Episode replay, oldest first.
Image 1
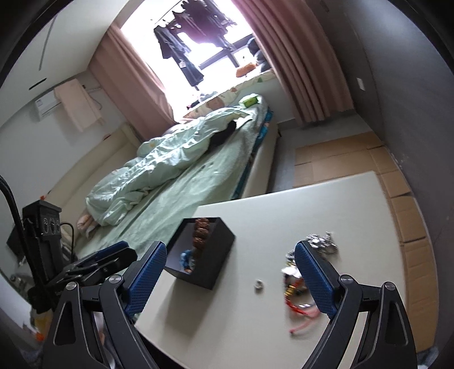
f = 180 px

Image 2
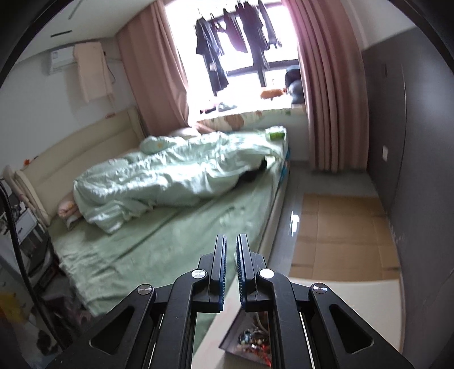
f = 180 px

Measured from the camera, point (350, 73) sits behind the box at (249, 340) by 65.1 cm.
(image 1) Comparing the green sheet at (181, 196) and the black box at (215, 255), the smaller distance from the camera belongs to the black box.
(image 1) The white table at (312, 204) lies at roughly 27.9 cm from the camera.
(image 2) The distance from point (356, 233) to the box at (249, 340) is 98.4 cm.
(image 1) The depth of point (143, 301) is 7.2 cm.
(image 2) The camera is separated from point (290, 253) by 92.7 cm.
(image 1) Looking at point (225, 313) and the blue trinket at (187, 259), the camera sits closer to point (225, 313).
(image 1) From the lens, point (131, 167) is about 141.1 cm away.
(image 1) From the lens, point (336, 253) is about 19.2 cm away.
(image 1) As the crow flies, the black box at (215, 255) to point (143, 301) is 21.0 cm.
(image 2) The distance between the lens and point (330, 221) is 102.7 cm.
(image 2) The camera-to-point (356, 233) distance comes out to 86.6 cm.
